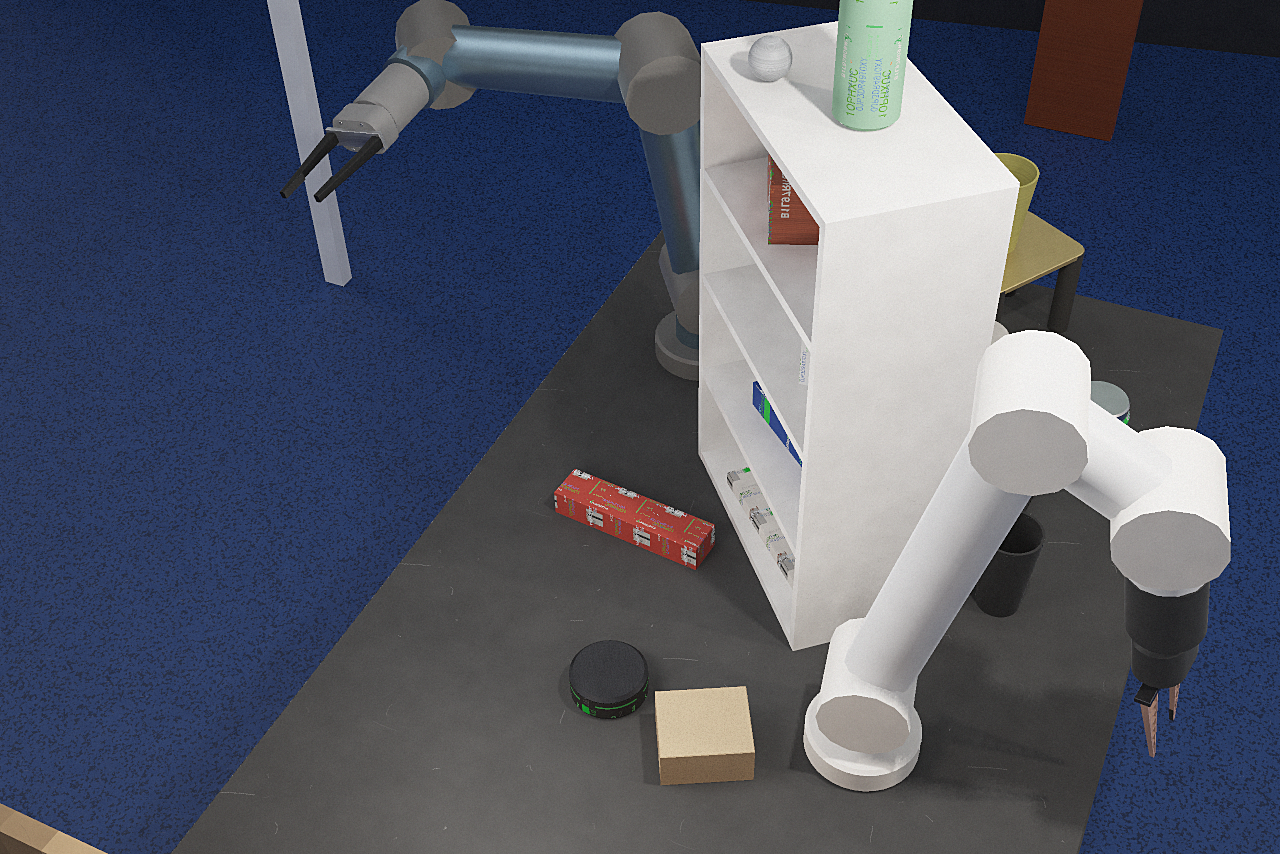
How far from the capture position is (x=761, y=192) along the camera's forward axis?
1.513 m

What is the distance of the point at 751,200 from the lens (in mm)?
1503

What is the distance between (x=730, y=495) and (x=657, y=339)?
0.293 meters

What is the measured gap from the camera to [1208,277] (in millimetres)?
3400

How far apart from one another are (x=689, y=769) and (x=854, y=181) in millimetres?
611

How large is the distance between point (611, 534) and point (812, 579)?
302 mm

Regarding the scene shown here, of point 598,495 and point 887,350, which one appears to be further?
point 598,495

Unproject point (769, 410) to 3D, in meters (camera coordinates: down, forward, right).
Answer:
(-0.019, 1.644, 0.147)

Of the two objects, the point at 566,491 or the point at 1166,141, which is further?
the point at 1166,141

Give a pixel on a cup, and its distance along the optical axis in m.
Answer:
(1011,568), 1.570 m

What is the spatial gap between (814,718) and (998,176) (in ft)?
1.915

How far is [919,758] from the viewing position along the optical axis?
4.926 ft

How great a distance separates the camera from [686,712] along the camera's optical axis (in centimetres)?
149.1

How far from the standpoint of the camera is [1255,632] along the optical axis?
261.7cm

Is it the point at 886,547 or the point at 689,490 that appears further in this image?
the point at 689,490

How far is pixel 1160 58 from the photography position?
4.172 meters

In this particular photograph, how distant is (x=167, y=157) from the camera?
12.776 ft

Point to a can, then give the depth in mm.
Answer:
[609, 679], 1542 mm

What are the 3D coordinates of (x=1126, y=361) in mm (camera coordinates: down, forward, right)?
(-89, 1962, 658)
